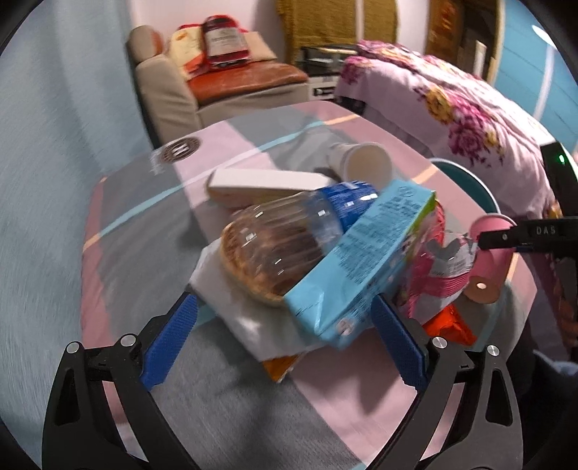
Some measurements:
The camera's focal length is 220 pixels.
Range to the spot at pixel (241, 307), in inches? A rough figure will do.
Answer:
6 in
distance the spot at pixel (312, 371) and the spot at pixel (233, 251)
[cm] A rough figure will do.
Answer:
12 cm
